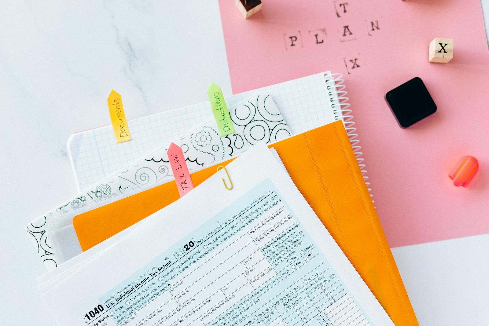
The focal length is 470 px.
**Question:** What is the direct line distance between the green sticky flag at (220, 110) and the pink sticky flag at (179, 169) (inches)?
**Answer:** 2.7 inches

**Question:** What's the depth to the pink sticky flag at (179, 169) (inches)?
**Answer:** 13.9 inches

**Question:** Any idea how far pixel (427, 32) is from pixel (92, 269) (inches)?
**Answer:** 13.4 inches

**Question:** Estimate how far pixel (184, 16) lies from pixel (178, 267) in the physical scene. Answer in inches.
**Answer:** 8.7 inches

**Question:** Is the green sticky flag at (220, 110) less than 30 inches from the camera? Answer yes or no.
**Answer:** yes

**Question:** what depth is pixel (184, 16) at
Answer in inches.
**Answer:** 16.5 inches

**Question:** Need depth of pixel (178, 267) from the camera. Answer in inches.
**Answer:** 13.4 inches

